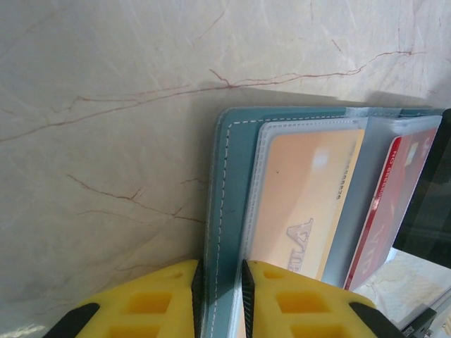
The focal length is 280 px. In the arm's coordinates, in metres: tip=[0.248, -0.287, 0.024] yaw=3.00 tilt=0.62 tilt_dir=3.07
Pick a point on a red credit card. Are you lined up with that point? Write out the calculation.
Red credit card: at (409, 149)
Spot straight below the gripper: (223, 274)
Gap right in the picture: about 0.096 m
Gap up in the picture: about 0.027 m
Picture right, in the arm's axes = (cos(yaw), sin(yaw)) = (cos(3.00), sin(3.00)) = (-0.990, 0.141)
Picture up, in the arm's axes = (-sin(yaw), cos(yaw)) = (-0.141, -0.990)
Move = gap right * picture right + gap up * picture up = 0.096 * (-0.990, 0.141) + 0.027 * (-0.141, -0.990) = (-0.099, -0.013) m
Goal = tip + move = (0.248, -0.287) + (-0.099, -0.013) = (0.149, -0.300) m
Length of the move = sqrt((-0.099)^2 + (-0.013)^2) = 0.100 m
Lined up (within 0.02 m)? 0.100 >= 0.02, so no
